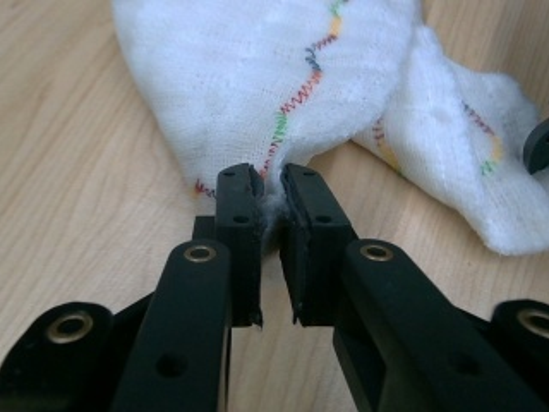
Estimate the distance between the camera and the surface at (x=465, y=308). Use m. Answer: 0.128 meters
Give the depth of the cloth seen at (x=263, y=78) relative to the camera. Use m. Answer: 0.116 meters
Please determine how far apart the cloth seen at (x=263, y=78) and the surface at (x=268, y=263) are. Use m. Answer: 0.063 meters
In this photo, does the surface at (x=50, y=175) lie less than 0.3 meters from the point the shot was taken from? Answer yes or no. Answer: yes
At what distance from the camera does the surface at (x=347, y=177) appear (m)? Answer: 0.150 meters
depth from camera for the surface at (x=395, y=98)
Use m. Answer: 0.135 meters
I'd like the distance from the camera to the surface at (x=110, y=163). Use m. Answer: 0.155 meters
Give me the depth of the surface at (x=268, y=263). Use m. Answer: 0.134 meters
